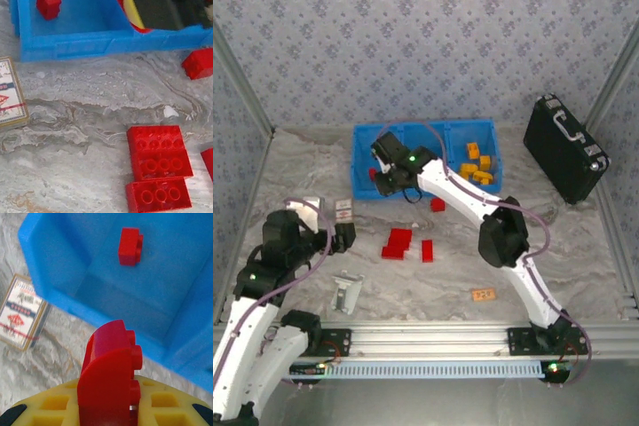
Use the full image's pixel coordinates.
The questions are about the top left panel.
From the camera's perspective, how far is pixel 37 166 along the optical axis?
0.296m

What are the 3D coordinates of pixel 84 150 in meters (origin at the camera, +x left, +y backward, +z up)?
(0.026, -0.319, -0.052)

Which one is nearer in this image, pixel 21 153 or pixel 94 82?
pixel 21 153

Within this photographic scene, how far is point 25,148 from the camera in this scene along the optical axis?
0.300m

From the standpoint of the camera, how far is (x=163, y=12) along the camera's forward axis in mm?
214

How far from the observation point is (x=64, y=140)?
31.7 cm

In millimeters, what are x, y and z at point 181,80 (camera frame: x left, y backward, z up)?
(-109, -409, 39)

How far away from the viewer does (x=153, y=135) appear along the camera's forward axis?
1.091 ft

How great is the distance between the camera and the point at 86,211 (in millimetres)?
291

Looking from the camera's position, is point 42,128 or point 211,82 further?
point 211,82

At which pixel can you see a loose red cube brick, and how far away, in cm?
(202, 63), 39.2 cm

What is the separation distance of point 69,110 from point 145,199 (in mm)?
133

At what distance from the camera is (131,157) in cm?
32.8

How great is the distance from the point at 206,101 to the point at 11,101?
271mm

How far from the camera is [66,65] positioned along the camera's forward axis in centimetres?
36.4

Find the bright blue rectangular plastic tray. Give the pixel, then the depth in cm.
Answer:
(85, 44), 32.6 cm

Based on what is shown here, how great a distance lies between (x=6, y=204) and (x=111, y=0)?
0.294 metres

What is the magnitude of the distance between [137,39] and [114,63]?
0.181 feet

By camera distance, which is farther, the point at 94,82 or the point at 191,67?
the point at 191,67

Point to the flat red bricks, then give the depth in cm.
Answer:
(159,150), 32.1 cm
